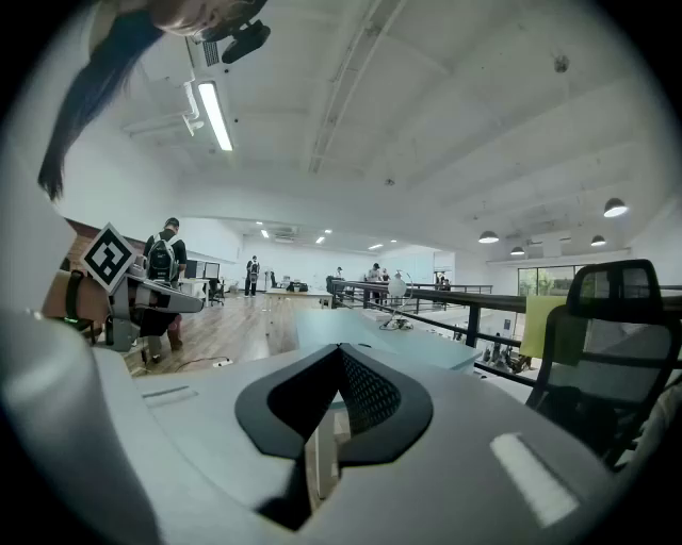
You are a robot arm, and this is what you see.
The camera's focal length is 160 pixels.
The distance from the camera to point x=278, y=138 comes out to 223 cm.
Looking through the camera, point x=385, y=259 is about 503 cm away.
The distance from the camera to point x=362, y=243 is 494 cm.
Measured point to point, point x=362, y=243 and point x=478, y=176 are 362 cm apart.
